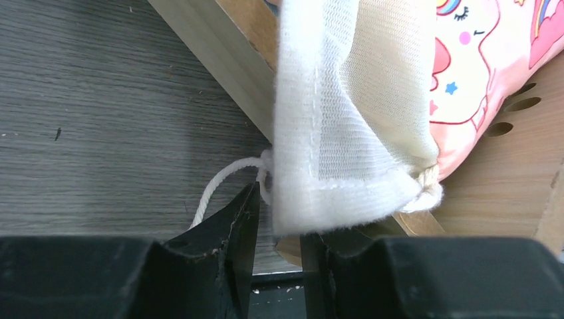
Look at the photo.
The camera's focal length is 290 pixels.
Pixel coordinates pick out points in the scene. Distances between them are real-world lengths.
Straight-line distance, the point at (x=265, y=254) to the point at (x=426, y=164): 13 cm.
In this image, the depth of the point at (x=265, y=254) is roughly 20 cm.
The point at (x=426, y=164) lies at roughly 10 cm from the camera.
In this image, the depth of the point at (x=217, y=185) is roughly 19 cm.
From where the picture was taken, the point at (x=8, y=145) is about 15 cm away.
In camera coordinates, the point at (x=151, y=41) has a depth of 19 cm.
